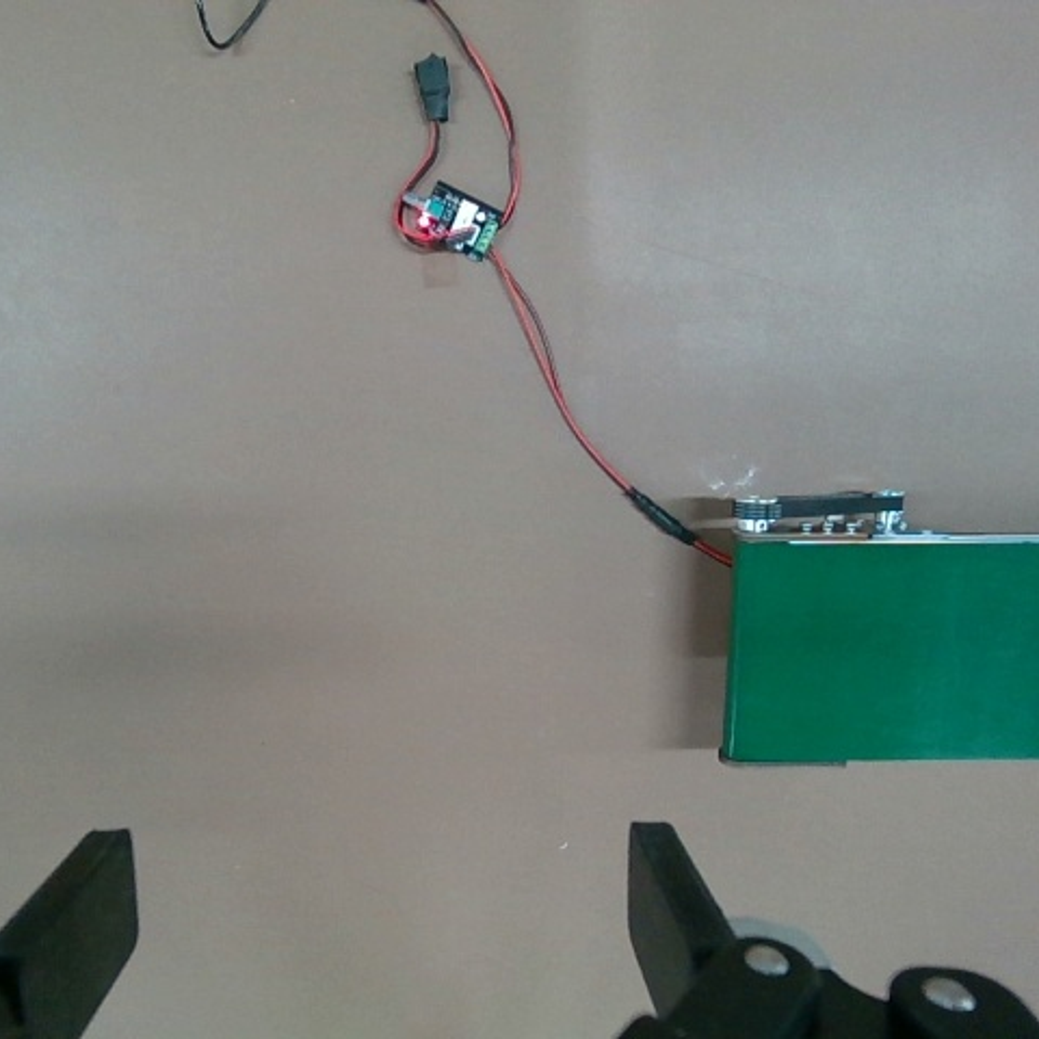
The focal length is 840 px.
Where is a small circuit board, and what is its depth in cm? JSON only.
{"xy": [459, 217], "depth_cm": 55.0}
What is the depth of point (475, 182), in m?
0.555
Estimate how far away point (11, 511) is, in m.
0.594
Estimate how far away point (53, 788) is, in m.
0.632
